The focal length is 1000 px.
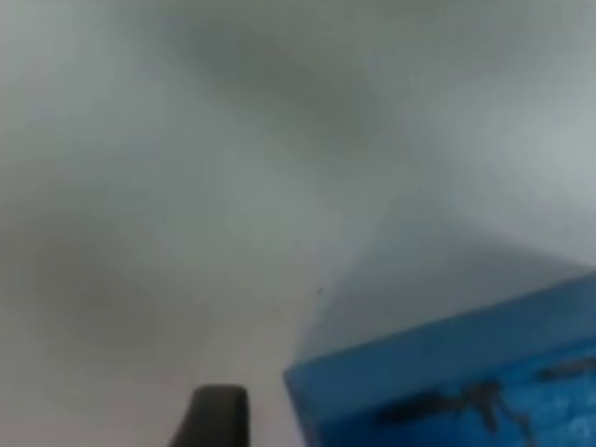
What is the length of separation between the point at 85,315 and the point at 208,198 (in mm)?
24

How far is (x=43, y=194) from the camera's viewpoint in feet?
0.469

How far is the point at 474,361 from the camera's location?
10.3 centimetres

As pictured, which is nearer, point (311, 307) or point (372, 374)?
point (372, 374)

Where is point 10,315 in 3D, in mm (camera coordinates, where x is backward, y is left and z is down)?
(-142, 41, 13)

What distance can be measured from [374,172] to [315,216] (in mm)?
11

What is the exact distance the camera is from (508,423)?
0.319ft

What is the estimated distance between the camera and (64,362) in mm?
142

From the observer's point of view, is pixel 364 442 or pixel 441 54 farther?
pixel 441 54

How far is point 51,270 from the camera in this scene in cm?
14.3

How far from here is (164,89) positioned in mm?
145

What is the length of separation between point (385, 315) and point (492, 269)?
1.7cm

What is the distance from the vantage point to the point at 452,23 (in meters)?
0.148

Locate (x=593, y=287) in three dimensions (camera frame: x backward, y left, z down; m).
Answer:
(-0.134, -0.038, 0.008)

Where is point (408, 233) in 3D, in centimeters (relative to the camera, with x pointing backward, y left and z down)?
(-14.7, -1.6, 0.1)

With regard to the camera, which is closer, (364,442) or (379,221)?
(364,442)

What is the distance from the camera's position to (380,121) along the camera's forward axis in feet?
0.483

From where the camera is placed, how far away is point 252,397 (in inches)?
5.68

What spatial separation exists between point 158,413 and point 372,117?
0.173 ft

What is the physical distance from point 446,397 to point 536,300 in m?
0.046

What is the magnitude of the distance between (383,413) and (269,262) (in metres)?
0.052
